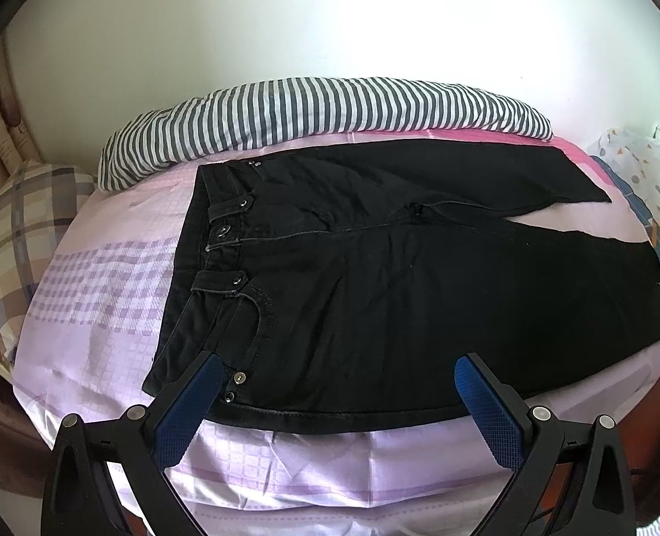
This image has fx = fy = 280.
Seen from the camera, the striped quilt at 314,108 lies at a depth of 39.8 centimetres.
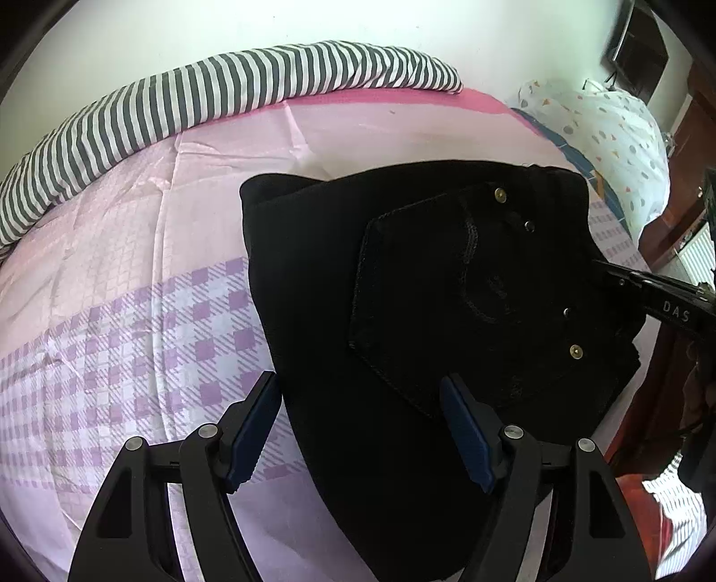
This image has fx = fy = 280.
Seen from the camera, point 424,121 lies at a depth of 29.9 centimetres.
